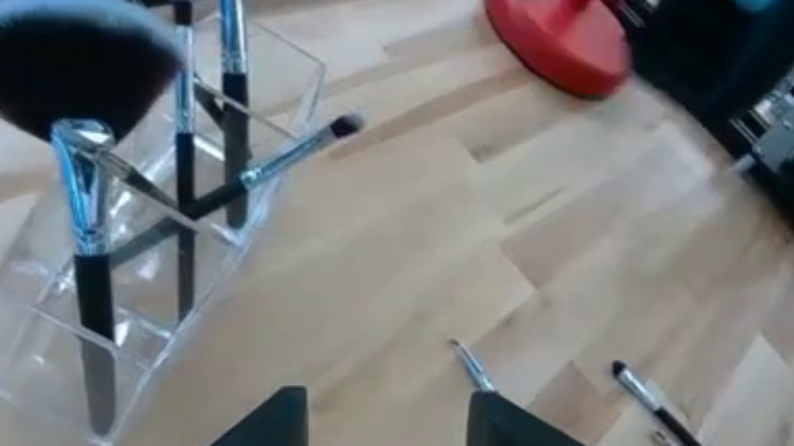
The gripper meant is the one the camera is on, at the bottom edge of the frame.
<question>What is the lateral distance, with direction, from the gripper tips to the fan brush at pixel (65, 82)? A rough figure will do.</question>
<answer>4in to the left</answer>
